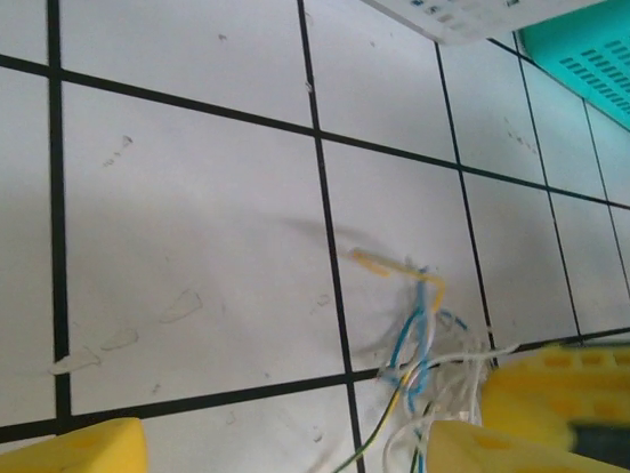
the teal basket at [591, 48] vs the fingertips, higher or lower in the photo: higher
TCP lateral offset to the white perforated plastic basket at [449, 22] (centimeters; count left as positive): -8.6
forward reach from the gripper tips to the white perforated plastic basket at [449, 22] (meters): 0.198
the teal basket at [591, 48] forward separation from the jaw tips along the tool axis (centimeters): 26.3
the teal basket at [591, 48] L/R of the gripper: right
